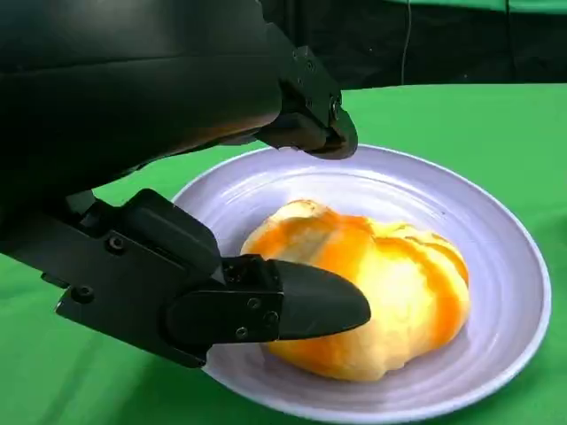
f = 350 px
Depth of the spot at pixel column 527, row 219 from the viewer? A rough figure will do. Say it as you would aloud.
twenty-two centimetres
Can you tell how far the spot at pixel column 376, row 284 is from the camera? A rough figure will do. Say it as you would aloud.
thirteen centimetres
Is the spot at pixel column 251, row 170 located more distant from the camera compared to the spot at pixel column 347, row 297? Yes or no?
yes
How far do you reckon the spot at pixel column 369, row 62 is from the spot at pixel column 420, row 203? A rough figure will do. Say it as you would aloud.
fifty-eight centimetres
